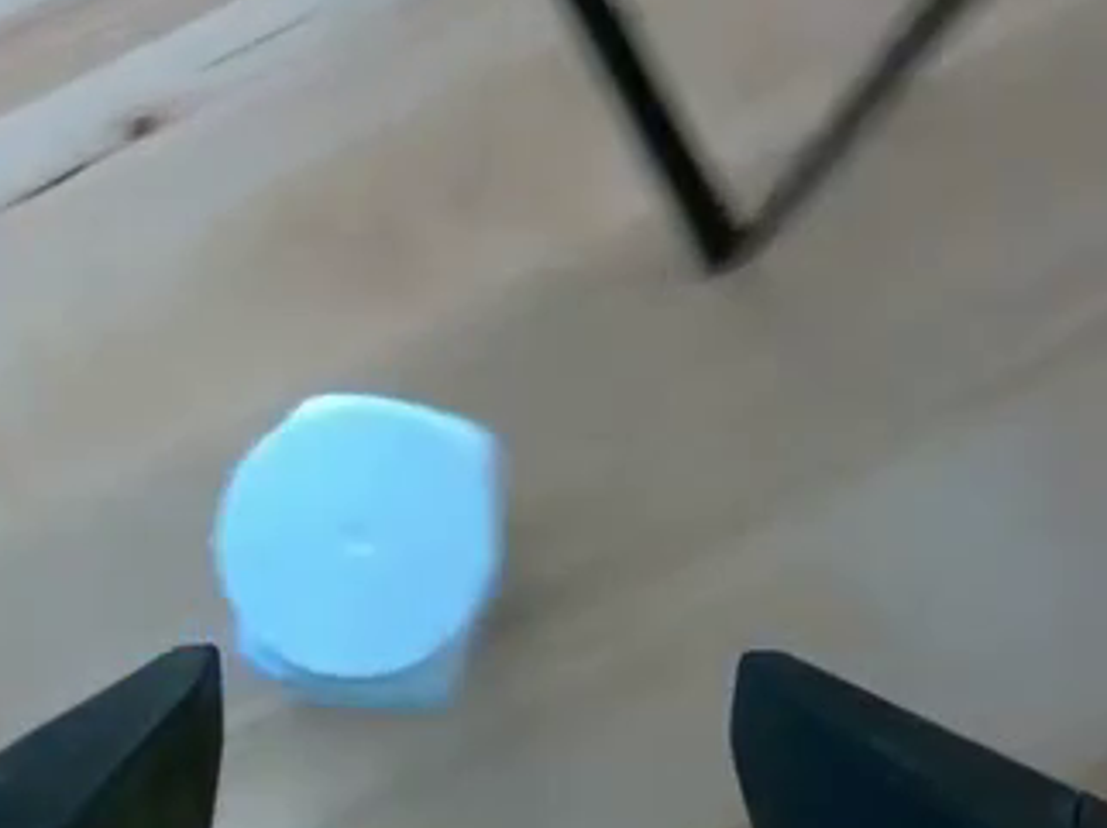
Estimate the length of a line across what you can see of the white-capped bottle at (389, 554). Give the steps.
Physical size ≈ 4.1 cm
Endpoints: (210, 538), (501, 564)
Size in the image = √((501 - 210)² + (564 - 538)²) = 292 px
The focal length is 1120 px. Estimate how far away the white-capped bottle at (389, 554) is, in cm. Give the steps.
Distance = focal length · physical size / size in the image = 1120 · 4.1 / 292 = 15.7 cm
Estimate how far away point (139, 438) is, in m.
0.246
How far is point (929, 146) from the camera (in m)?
0.241
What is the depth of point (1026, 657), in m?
0.230
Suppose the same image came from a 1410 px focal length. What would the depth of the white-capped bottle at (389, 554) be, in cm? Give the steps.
Distance = focal length · physical size / size in the image = 1410 · 4.1 / 292 = 19.8 cm
